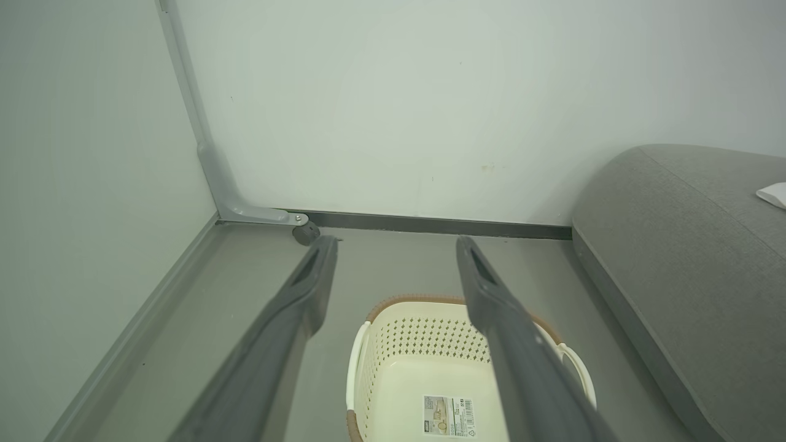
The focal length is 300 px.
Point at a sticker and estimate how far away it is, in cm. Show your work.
Location: (449, 412)
Opposite edges: (423, 415), (474, 417)
Size in the image = √((474 - 423)² + (417 - 415)²) = 51 px
Actual size ≈ 8.4 cm
Distance = focal length · actual size / size in the image = 300 · 8.4 / 51 = 49.4 cm
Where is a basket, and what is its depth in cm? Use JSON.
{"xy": [421, 381], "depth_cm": 51.5}
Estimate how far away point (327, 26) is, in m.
0.514
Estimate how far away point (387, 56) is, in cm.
54.8
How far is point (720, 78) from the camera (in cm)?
55.8
